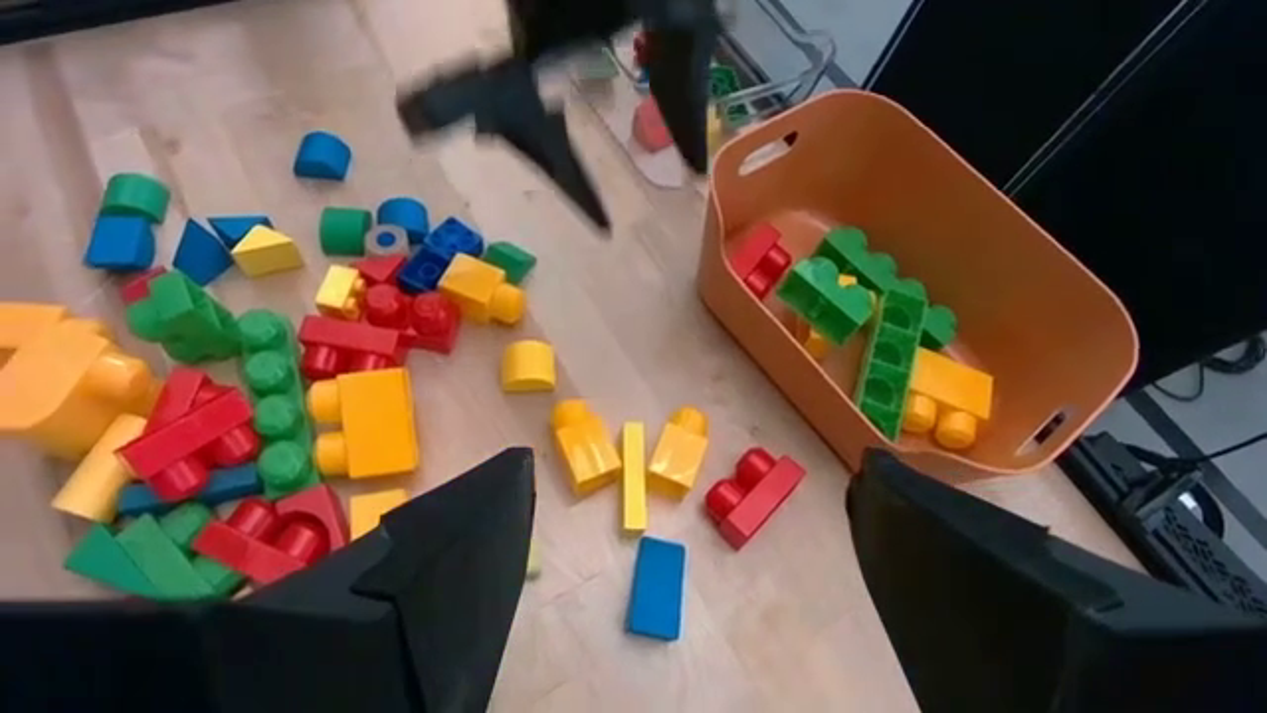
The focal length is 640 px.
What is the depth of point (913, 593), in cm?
8.5
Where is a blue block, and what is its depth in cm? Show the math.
Location: (654, 620)
Edge pixels: (651, 636), (665, 542)
Apparent size = √((665 - 651)² + (636 - 542)²) = 95 px
True size ≈ 5.6 cm
Distance = focal length · true size / apparent size = 640 · 5.6 / 95 = 37.7 cm
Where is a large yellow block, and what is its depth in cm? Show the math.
Location: (363, 399)
Edge pixels: (356, 372), (369, 477)
Apparent size = √((369 - 356)² + (477 - 372)²) = 106 px
True size ≈ 6.4 cm
Distance = focal length · true size / apparent size = 640 · 6.4 / 106 = 38.6 cm
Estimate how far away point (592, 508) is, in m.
0.425
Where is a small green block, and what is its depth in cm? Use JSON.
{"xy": [139, 197], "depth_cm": 45.0}
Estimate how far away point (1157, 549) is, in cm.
45.4
